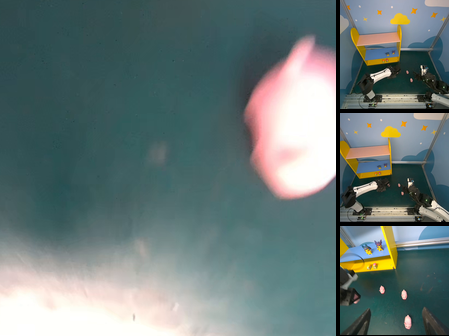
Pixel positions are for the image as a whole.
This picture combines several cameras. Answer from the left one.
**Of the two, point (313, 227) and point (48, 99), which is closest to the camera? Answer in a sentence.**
Point (48, 99) is closer to the camera.

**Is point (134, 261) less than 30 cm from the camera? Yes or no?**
Yes

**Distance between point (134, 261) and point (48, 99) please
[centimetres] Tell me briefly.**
Roughly 8.3 cm.

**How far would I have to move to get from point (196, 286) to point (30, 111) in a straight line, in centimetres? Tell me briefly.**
11.1 cm

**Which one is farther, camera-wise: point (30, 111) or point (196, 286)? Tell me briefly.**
Looks like point (196, 286).

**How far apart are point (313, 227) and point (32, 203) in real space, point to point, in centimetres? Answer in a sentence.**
I'd say 13.2 cm.

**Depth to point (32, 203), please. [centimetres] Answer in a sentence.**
I'd say 16.4 cm.

